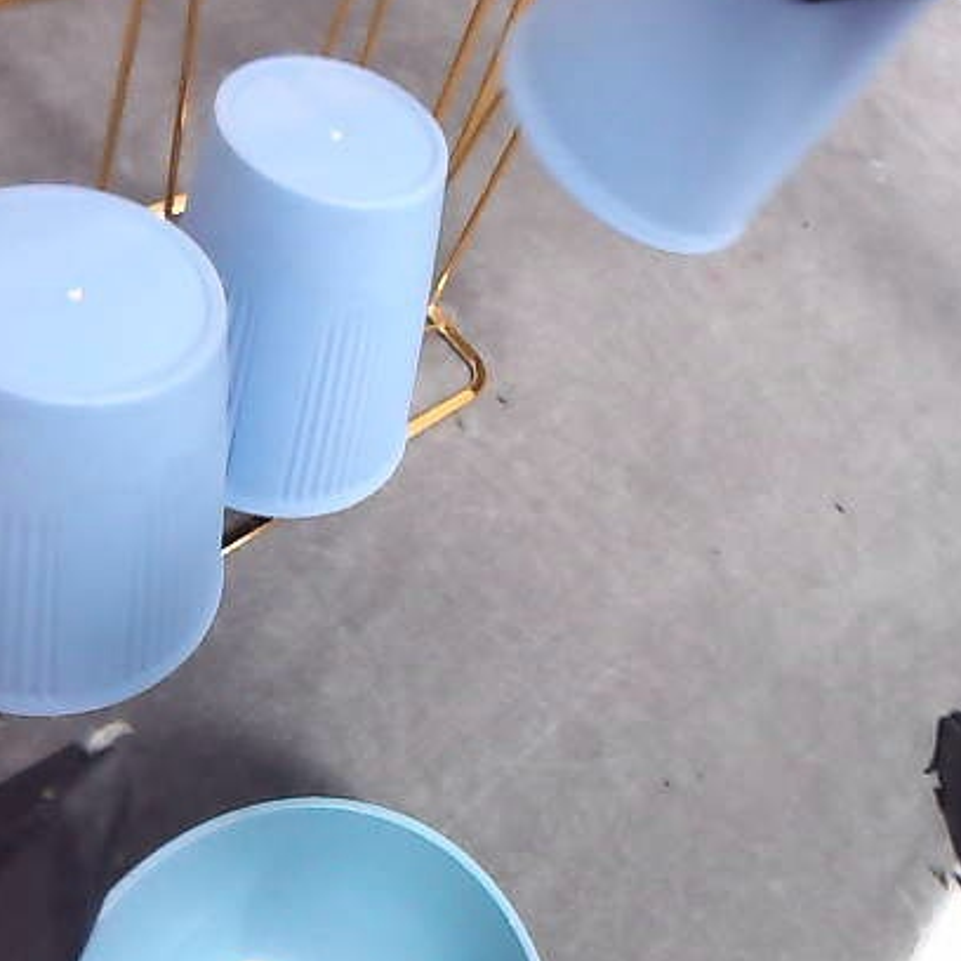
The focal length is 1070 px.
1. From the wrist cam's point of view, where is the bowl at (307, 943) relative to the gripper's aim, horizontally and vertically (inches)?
Left by 2.5 inches, down by 5.6 inches.
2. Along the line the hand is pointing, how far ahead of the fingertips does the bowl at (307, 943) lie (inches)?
4.8 inches.
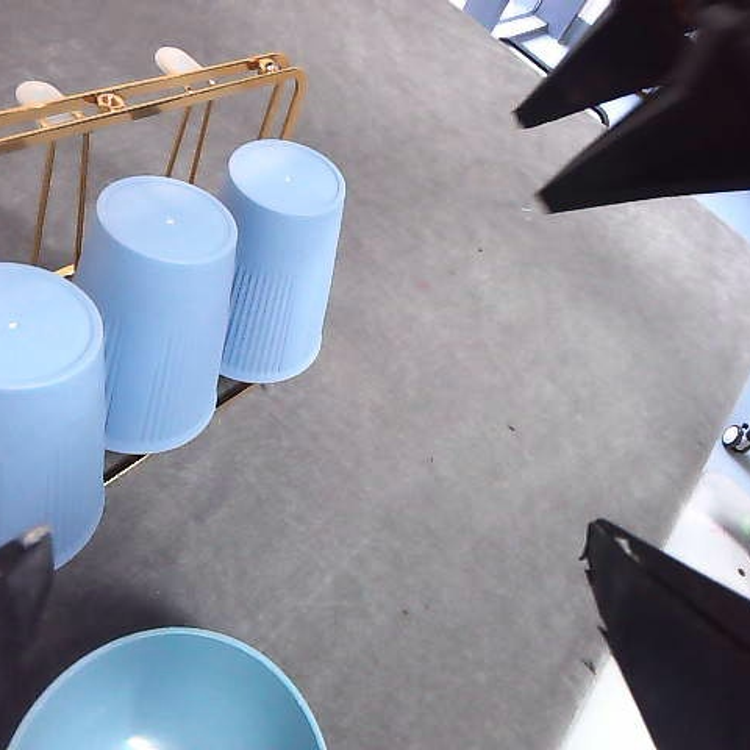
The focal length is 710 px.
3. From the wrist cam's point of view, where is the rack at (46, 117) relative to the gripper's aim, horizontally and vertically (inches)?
Left by 4.0 inches, up by 2.7 inches.
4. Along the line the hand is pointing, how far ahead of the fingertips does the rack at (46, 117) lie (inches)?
6.8 inches.
